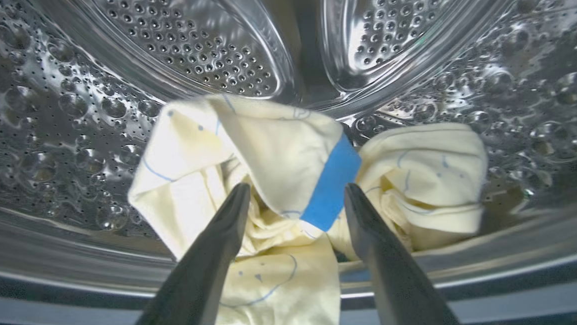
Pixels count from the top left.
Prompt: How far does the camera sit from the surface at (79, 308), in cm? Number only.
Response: 13.8

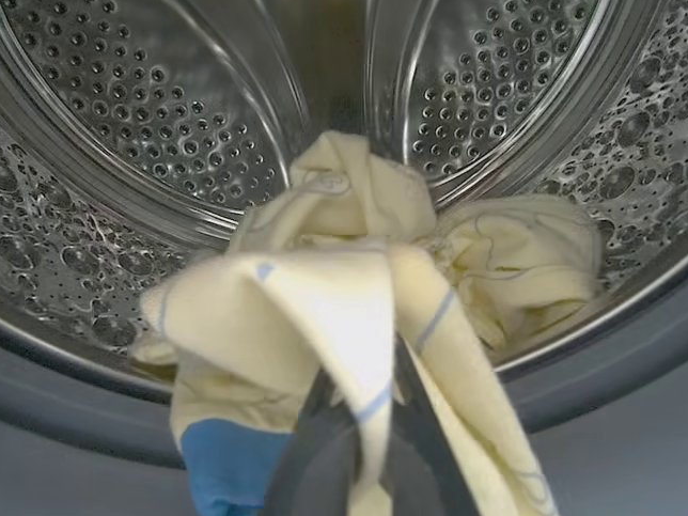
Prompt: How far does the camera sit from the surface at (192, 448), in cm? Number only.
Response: 16.1

